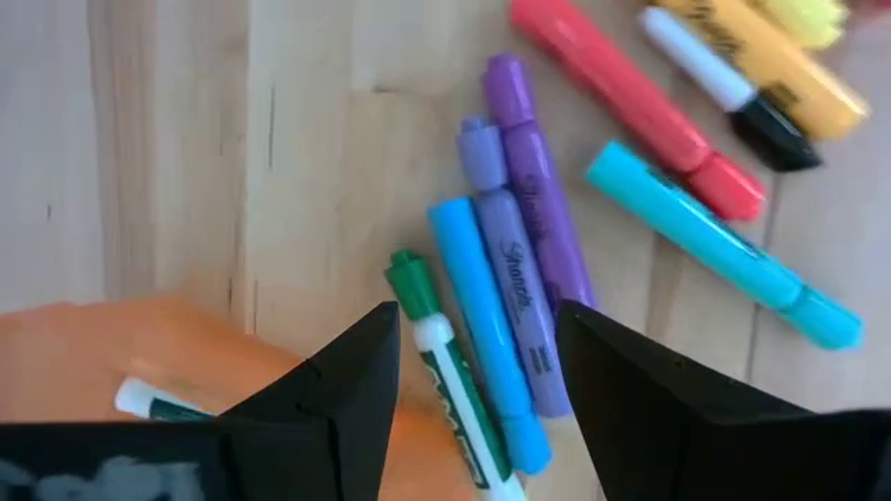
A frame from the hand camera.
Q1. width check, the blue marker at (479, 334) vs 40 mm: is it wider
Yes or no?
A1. No.

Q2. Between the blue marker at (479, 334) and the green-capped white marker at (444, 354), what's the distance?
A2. Around 1.6 cm.

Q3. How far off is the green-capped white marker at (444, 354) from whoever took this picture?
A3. I'd estimate 18.4 cm.

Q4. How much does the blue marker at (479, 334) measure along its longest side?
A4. Best guess, 11.8 cm.

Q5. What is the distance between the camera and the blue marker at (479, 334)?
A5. Close to 18.3 cm.

